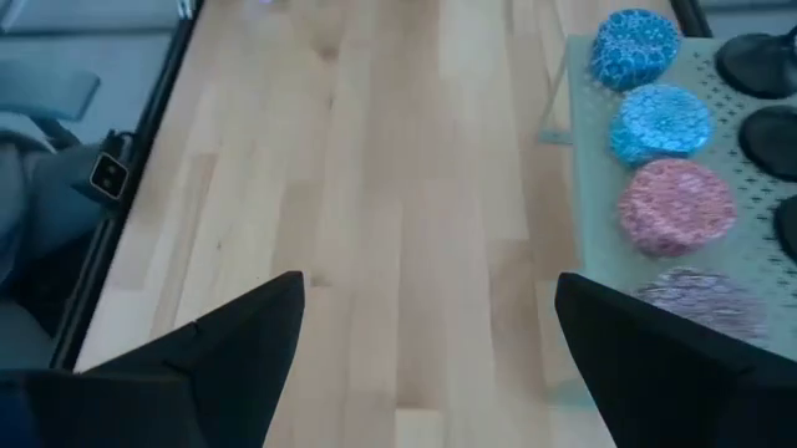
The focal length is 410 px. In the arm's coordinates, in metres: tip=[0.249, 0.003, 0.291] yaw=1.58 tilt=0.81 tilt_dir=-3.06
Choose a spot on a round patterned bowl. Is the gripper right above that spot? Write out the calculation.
Round patterned bowl: at (638, 39)
Going straight down, the gripper lands at: (431, 379)
Error right in the image ~ 0.170 m
Error up in the image ~ 0.235 m
Image right, in the arm's axes = (cos(yaw), sin(yaw)) = (cos(1.58), sin(1.58)) = (-0.009, 1.000)
Image up, in the arm's axes = (-sin(yaw), cos(yaw)) = (-1.000, -0.009)
Move = error right * image right + error up * image up = 0.170 * (-0.009, 1.000) + 0.235 * (-1.000, -0.009) = (-0.237, 0.168) m
New position = tip + move = (0.249, 0.003) + (-0.237, 0.168) = (0.012, 0.171) m
Length of the move = sqrt((-0.237)**2 + 0.168**2) = 0.291 m
Lined up (within 0.02 m)? 0.291 >= 0.02, so no
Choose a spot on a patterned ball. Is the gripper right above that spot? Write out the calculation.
Patterned ball: at (660, 130)
Going straight down, the gripper lands at: (431, 379)
Error right in the image ~ 0.165 m
Error up in the image ~ 0.148 m
Image right, in the arm's axes = (cos(yaw), sin(yaw)) = (cos(1.58), sin(1.58)) = (-0.009, 1.000)
Image up, in the arm's axes = (-sin(yaw), cos(yaw)) = (-1.000, -0.009)
Move = error right * image right + error up * image up = 0.165 * (-0.009, 1.000) + 0.148 * (-1.000, -0.009) = (-0.149, 0.164) m
New position = tip + move = (0.249, 0.003) + (-0.149, 0.164) = (0.100, 0.167) m
Length of the move = sqrt((-0.149)**2 + 0.164**2) = 0.222 m
Lined up (within 0.02 m)? 0.222 >= 0.02, so no
